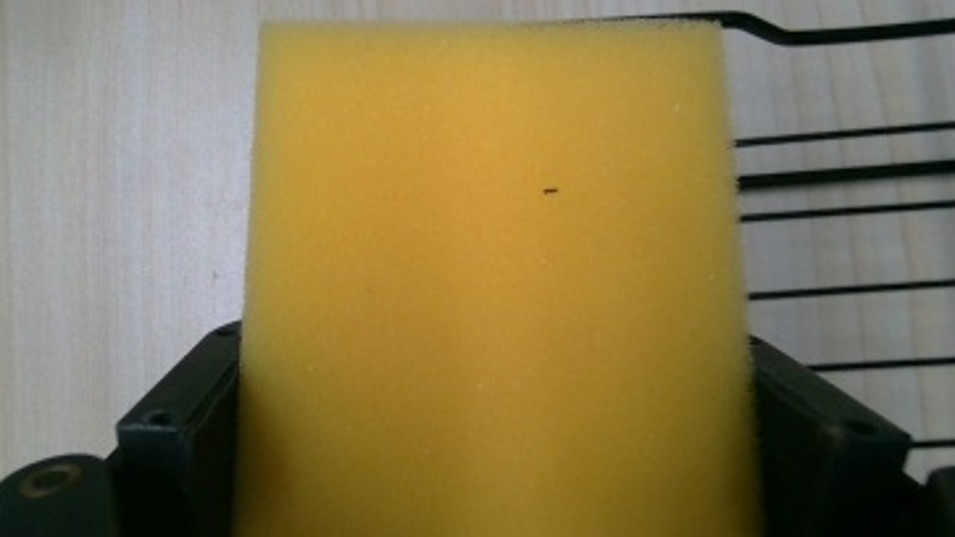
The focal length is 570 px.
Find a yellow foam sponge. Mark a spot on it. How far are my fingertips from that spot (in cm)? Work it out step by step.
Where the fingertips would meet: pixel (465, 341), depth ≈ 11.2 cm
Yellow foam sponge: pixel (495, 438), depth ≈ 6.5 cm
Forward = object depth - fingertip depth = 6.5 - 11.2 = -4.7 cm
Right of the fingertips ≈ 0.0 cm
Down from the fingertips ≈ 0.8 cm
Distance = √(forward² + right² + down²) = √((-4.7)² + 0.0² + 0.8²) = 4.8 cm
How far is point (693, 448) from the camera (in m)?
0.066
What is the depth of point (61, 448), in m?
0.172
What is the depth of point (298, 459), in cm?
6.5
